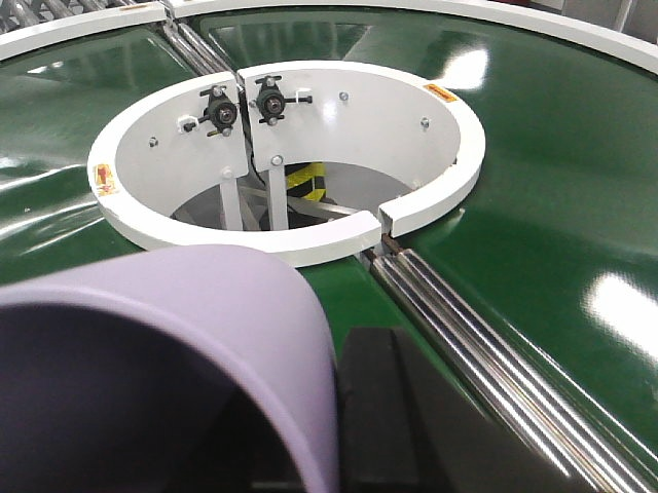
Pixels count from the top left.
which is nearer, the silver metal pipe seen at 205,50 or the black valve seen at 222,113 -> the black valve
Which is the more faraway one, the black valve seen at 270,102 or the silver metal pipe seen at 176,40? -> the silver metal pipe
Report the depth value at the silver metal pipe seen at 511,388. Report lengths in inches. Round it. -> 20 in
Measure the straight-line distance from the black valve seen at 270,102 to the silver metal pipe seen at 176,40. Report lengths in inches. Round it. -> 16 in
